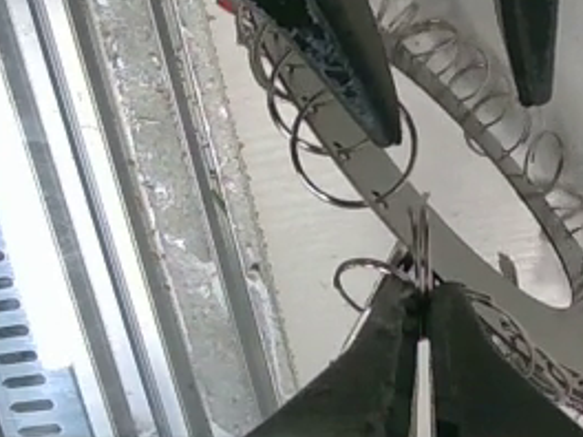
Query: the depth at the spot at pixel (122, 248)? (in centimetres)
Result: 33.7 centimetres.
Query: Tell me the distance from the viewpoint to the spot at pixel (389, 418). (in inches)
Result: 3.5 inches.
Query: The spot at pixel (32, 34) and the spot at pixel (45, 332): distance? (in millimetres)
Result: 115 millimetres.
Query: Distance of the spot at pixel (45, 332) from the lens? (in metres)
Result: 0.355 metres.
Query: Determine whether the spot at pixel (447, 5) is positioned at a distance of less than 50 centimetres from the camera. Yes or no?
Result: Yes.
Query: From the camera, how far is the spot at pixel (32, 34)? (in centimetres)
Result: 32.2 centimetres.
